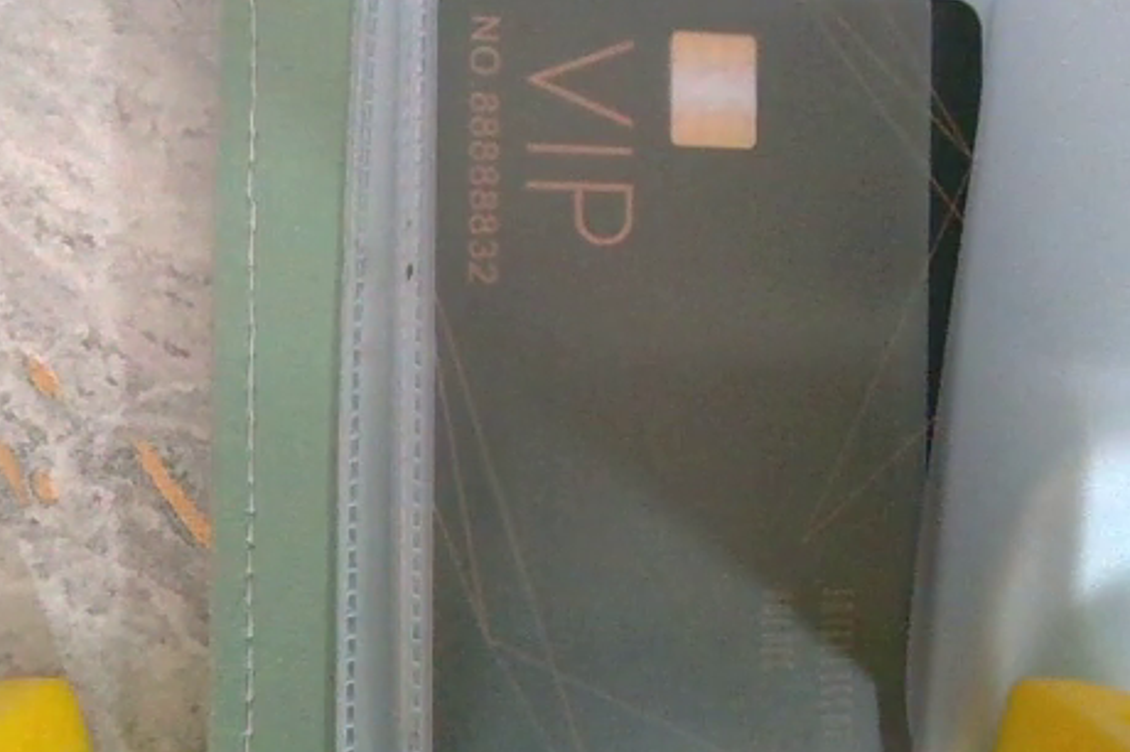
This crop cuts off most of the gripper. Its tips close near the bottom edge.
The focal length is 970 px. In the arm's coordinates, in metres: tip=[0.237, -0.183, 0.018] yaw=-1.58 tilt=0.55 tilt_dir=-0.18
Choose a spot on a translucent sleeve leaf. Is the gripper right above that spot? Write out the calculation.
Translucent sleeve leaf: at (1126, 345)
Going straight down, the gripper lands at: (536, 735)
Offset right in the image ≈ 0.057 m
Offset up in the image ≈ 0.038 m
Image right, in the arm's axes = (cos(yaw), sin(yaw)) = (cos(-1.58), sin(-1.58)) = (-0.009, -1.000)
Image up, in the arm's axes = (-sin(yaw), cos(yaw)) = (1.000, -0.009)
Move = offset right × image right + offset up × image up = 0.057 × (-0.009, -1.000) + 0.038 × (1.000, -0.009) = (0.037, -0.057) m
Goal = tip + move = (0.237, -0.183) + (0.037, -0.057) = (0.274, -0.240) m
Distance to move = √(0.037² + (-0.057)²) = 0.068 m
Lined up (within 0.02 m)? 0.068 ≥ 0.02, so no
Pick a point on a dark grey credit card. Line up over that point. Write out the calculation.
Dark grey credit card: at (684, 519)
Going straight down, the gripper lands at: (536, 735)
Offset right in the image ≈ 0.014 m
Offset up in the image ≈ 0.021 m
Image right, in the arm's axes = (cos(yaw), sin(yaw)) = (cos(-1.58), sin(-1.58)) = (-0.009, -1.000)
Image up, in the arm's axes = (-sin(yaw), cos(yaw)) = (1.000, -0.009)
Move = offset right × image right + offset up × image up = 0.014 × (-0.009, -1.000) + 0.021 × (1.000, -0.009) = (0.021, -0.014) m
Goal = tip + move = (0.237, -0.183) + (0.021, -0.014) = (0.258, -0.197) m
Distance to move = √(0.021² + (-0.014)²) = 0.025 m
Lined up before the move (within 0.02 m)? 0.025 ≥ 0.02, so no
